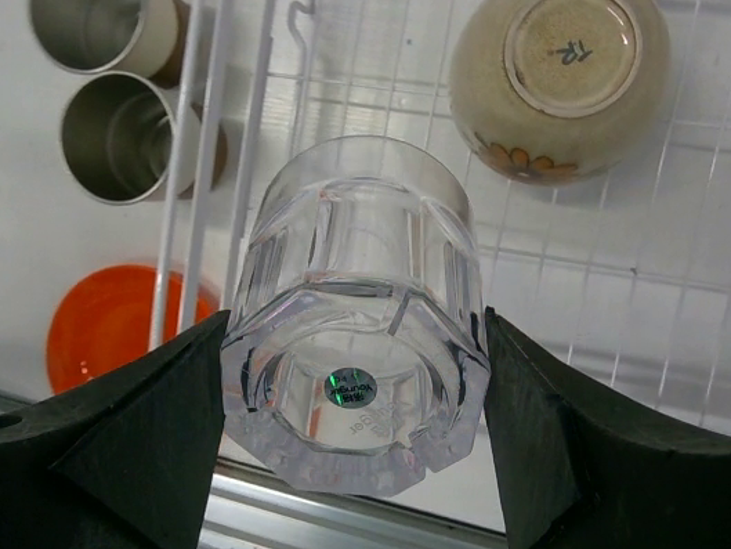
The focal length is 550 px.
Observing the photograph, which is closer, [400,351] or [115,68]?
[400,351]

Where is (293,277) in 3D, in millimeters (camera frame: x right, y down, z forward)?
(-17, 1, 128)

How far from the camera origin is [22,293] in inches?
17.26

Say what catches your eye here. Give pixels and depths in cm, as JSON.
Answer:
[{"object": "dish rack", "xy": [263, 111], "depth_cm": 38.3}, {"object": "upturned bowl", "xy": [563, 69], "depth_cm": 24.4}]

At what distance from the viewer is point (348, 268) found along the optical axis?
0.416 feet

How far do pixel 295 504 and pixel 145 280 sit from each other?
201mm

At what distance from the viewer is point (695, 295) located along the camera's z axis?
1.121 ft

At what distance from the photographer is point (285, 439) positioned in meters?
0.138

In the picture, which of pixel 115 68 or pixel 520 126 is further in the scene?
pixel 115 68

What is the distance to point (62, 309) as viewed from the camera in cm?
41.3

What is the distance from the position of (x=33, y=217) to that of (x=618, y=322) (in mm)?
440

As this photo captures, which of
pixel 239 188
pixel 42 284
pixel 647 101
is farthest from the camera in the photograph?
pixel 42 284

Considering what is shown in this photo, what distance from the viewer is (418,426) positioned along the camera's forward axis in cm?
13.7

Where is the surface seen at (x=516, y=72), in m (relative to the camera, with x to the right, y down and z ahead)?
(0.070, -0.093, 0.247)

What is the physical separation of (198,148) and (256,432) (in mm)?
246

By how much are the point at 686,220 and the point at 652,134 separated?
2.29 inches

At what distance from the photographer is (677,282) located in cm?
34.3

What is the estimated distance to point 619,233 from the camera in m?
0.346
